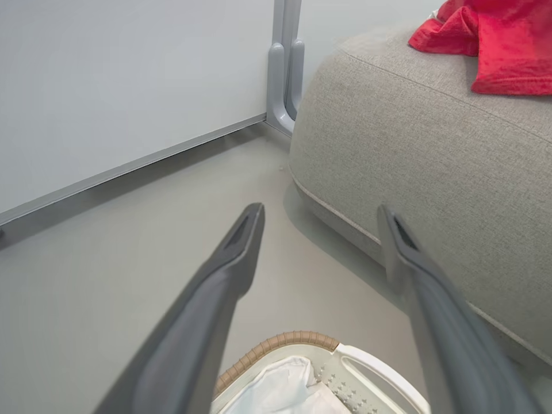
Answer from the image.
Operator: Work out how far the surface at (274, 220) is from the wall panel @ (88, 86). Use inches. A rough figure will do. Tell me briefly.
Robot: Straight-line distance, the surface at (274, 220) to the wall panel @ (88, 86): 14 inches.
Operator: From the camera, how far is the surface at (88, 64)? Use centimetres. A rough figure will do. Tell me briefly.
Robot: The estimated depth of the surface at (88, 64) from the camera is 40 centimetres.
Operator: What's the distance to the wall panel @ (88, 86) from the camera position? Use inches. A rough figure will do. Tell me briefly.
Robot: Measured from the camera, the wall panel @ (88, 86) is 16 inches away.
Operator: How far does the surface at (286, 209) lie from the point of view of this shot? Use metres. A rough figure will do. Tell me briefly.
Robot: From the viewpoint of this photo, the surface at (286, 209) is 0.58 metres away.
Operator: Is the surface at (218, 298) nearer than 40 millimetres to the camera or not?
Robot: no
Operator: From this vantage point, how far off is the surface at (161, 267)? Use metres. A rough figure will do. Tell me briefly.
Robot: In camera coordinates, the surface at (161, 267) has a depth of 0.48 metres.
